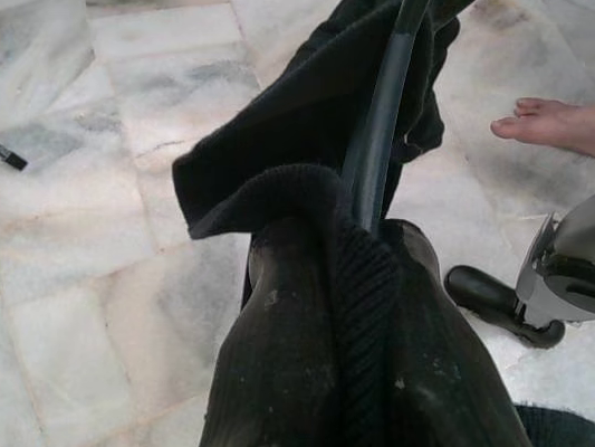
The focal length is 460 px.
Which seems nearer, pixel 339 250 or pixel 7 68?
pixel 339 250

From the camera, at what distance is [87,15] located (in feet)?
3.093

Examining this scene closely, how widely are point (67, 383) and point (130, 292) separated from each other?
159 mm

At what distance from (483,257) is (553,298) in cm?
28.5

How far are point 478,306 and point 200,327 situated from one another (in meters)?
0.427

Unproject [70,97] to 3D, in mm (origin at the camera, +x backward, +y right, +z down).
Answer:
(-874, -435, -241)

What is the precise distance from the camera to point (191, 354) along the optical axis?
0.702 meters

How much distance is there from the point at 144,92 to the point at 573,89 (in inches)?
32.48

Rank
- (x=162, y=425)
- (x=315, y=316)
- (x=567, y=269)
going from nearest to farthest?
1. (x=315, y=316)
2. (x=567, y=269)
3. (x=162, y=425)

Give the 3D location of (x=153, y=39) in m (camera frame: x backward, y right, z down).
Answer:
(-0.917, -0.291, -0.371)

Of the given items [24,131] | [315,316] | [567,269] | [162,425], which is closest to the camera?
[315,316]

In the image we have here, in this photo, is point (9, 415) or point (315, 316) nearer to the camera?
point (315, 316)

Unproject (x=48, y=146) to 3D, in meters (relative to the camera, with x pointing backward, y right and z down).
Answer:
(-0.837, -0.457, -0.141)

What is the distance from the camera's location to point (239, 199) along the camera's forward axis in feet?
0.310

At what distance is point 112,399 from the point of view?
682mm

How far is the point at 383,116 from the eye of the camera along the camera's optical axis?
8.9cm

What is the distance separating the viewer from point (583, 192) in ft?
2.500

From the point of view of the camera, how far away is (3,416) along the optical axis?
0.675 meters

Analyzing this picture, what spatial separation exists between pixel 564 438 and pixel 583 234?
1.050ft

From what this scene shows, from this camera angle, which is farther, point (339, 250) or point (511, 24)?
point (511, 24)

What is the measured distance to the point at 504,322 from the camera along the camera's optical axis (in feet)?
2.182

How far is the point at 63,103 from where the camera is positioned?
2.852 ft

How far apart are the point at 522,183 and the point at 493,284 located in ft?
0.668
